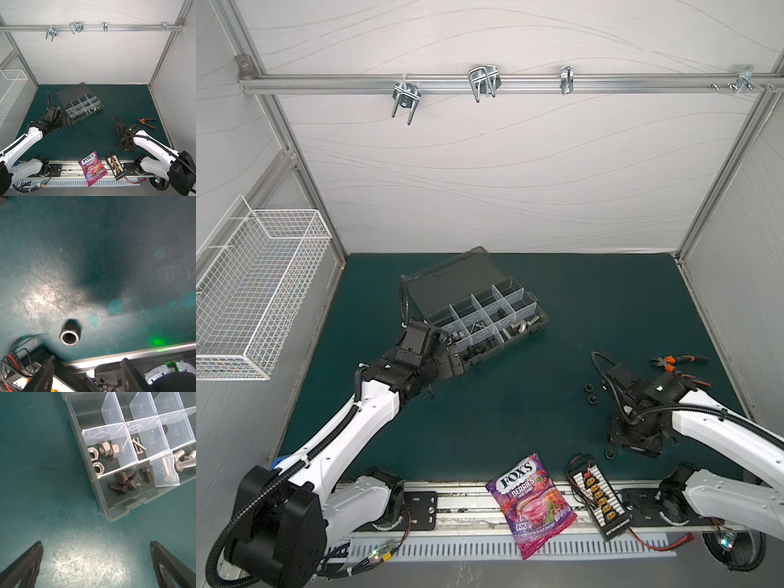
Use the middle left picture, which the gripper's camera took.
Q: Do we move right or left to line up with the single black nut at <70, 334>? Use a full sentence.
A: With respect to the fingers, the single black nut at <70, 334> is located on the left.
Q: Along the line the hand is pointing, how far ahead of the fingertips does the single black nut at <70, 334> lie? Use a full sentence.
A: In the pointing direction, the distance still to close between the jaws and the single black nut at <70, 334> is 1.6 inches.
